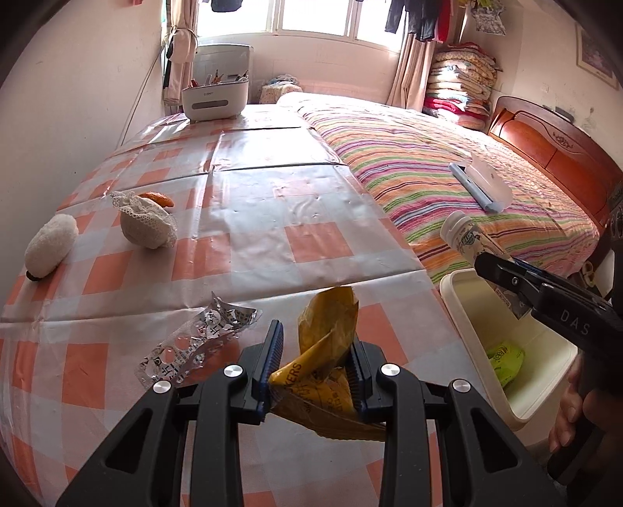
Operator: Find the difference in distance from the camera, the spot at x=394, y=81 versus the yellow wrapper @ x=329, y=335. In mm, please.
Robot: 1974 mm
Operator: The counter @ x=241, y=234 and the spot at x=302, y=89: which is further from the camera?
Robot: The spot at x=302, y=89
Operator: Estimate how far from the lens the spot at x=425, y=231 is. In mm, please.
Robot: 291 mm
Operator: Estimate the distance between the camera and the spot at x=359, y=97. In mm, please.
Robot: 2207 mm
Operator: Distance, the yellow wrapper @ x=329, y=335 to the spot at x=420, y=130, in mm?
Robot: 953 mm
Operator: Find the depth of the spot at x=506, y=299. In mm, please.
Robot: 129 mm
